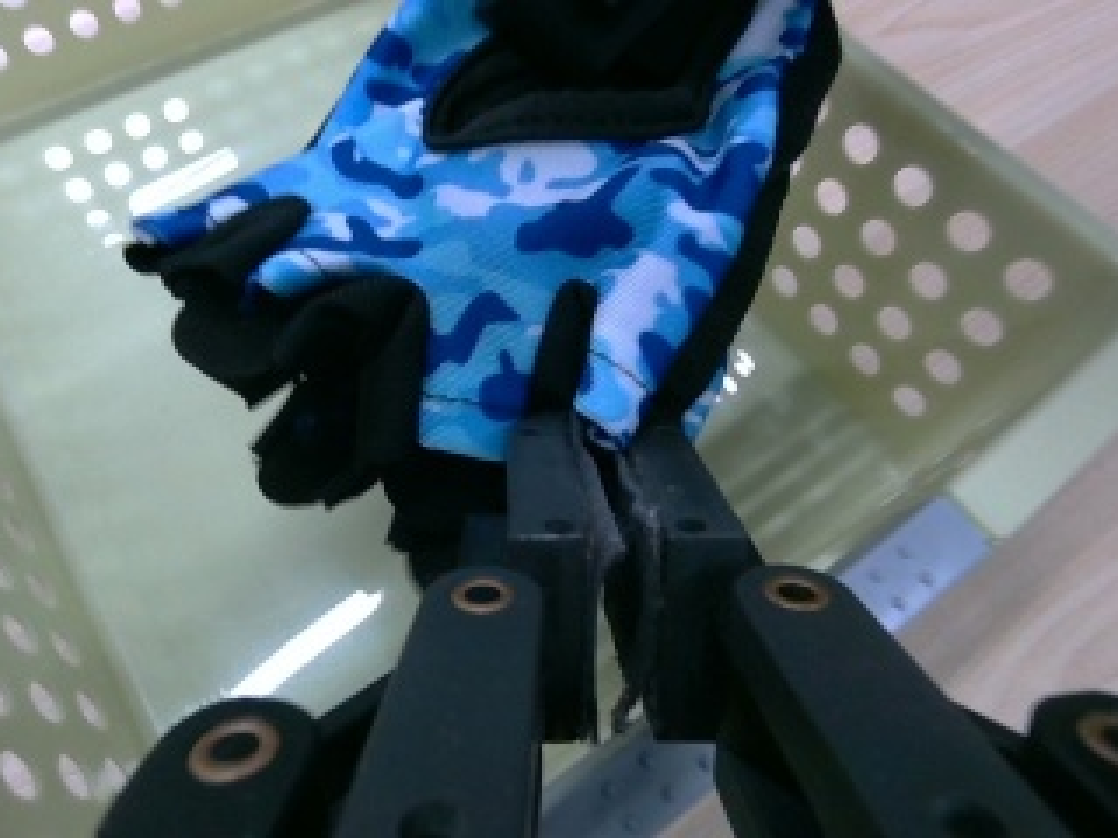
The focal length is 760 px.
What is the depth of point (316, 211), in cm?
9.9
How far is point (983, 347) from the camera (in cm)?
16.8
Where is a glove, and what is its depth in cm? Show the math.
Location: (501, 186)
Edge pixels: (237, 389), (838, 53)
Size in pixels = sqrt((838 - 237)^2 + (389 - 53)^2) = 689 px
Real size ≈ 9.1 cm
Depth = focal length * real size / size in pixels = 760 * 9.1 / 689 = 10.0 cm
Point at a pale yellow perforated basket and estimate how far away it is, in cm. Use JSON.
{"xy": [54, 577], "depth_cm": 17.6}
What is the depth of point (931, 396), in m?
0.188
